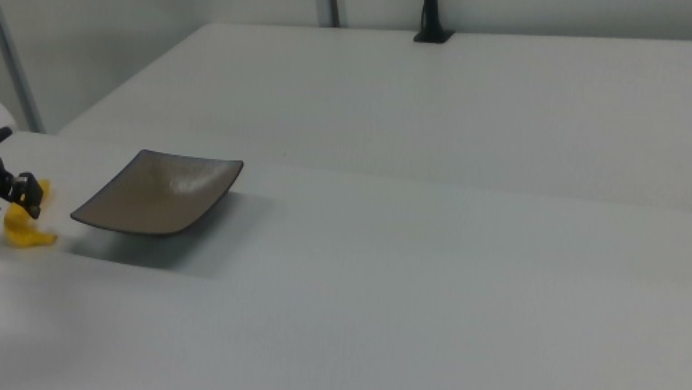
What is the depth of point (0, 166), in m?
1.279
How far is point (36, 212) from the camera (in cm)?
137.2
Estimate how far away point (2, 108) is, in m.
1.246
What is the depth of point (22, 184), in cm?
129.0
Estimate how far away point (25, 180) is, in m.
1.295
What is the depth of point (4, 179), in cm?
128.9
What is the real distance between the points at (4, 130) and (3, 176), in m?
0.089
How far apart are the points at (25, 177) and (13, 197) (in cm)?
4.7
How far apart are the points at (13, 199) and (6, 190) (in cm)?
2.0
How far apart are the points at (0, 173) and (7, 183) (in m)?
0.021
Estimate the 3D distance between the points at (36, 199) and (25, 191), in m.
0.028
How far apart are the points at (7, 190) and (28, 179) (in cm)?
4.1
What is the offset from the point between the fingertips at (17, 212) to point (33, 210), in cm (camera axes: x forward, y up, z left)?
-2.5, 0.2, -3.6
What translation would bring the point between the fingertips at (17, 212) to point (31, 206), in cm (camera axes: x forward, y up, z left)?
-3.6, 0.9, -3.6
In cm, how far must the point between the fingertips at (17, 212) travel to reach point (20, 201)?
6.7
